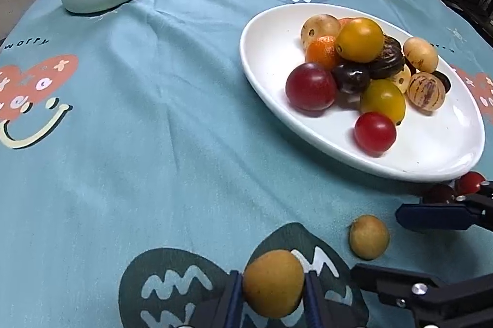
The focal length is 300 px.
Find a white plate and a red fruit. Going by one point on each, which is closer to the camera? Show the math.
White plate: at (437, 148), depth ≈ 24.7 cm
Red fruit: at (310, 86), depth ≈ 21.0 cm
Comparison: 21.0 < 24.7
Closer to the camera: red fruit
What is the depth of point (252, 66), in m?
0.218
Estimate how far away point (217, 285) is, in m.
0.161
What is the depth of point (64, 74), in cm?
21.9
